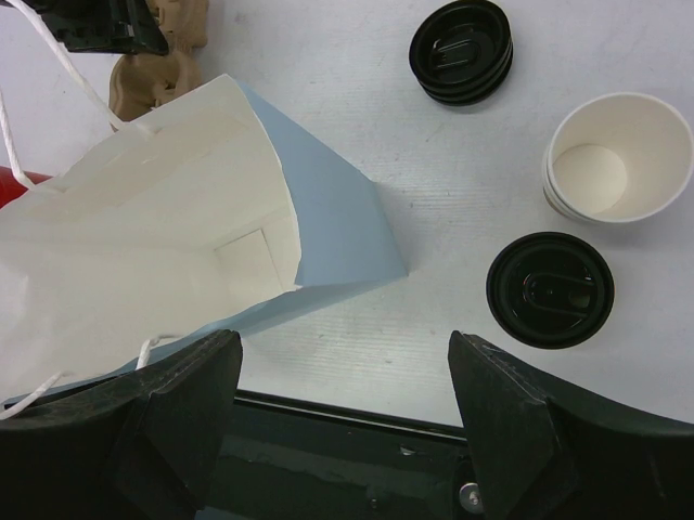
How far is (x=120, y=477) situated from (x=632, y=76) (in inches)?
18.75

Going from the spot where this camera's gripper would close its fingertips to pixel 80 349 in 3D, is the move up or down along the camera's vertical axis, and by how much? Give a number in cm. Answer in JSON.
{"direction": "down", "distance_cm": 4.7}

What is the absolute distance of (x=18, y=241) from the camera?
0.28 m

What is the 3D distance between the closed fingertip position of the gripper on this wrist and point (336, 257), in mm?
97

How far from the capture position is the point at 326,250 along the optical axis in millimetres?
229

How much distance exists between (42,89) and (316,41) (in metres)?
0.41

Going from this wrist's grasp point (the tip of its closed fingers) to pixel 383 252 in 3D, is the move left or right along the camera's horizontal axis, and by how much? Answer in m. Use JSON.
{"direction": "right", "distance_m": 0.037}

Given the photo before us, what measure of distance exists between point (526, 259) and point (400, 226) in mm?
157

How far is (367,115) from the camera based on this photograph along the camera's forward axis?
1.501 feet

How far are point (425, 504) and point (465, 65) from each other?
44.1cm

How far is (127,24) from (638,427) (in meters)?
0.48

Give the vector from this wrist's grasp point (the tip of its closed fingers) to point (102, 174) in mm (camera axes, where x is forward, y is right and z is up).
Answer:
(104, -142, 69)

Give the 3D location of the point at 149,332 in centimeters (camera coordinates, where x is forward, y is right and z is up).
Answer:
(37.2, -17.1, -6.4)

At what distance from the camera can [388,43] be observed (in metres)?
0.45

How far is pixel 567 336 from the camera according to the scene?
30.9 cm

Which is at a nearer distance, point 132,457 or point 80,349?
point 132,457

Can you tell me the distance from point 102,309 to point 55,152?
0.39m

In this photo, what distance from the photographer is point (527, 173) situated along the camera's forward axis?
1.344 feet

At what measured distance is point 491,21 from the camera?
1.238ft

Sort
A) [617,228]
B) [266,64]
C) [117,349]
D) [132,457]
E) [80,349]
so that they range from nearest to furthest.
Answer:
[132,457]
[80,349]
[117,349]
[617,228]
[266,64]

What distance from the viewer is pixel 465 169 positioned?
42.7 centimetres

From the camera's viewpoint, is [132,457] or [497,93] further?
[497,93]

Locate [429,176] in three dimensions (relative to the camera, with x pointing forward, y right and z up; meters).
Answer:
(0.438, 0.087, 0.085)

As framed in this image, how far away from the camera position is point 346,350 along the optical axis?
46.7cm

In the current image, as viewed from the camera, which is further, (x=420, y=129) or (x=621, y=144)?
(x=420, y=129)

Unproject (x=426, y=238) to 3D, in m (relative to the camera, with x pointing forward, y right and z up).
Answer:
(0.440, 0.084, 0.020)

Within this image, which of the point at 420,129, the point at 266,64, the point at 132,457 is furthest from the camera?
the point at 266,64
